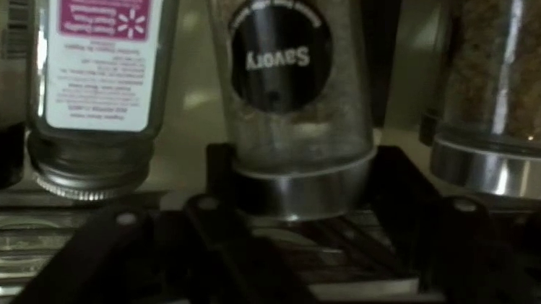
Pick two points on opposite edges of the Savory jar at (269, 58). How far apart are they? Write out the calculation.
Real size ~ 4.1 cm
Edges: (217, 65), (363, 46)
Size in pixels = sqrt((363 - 217)**2 + (65 - 46)**2) = 147 px
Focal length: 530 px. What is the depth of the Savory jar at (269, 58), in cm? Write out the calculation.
Depth = focal length * real size / size in pixels = 530 * 4.1 / 147 = 14.8 cm
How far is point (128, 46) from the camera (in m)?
0.151
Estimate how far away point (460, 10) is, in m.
0.172
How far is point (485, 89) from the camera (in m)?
0.167
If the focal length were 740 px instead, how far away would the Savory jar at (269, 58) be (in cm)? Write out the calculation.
Depth = focal length * real size / size in pixels = 740 * 4.1 / 147 = 20.6 cm
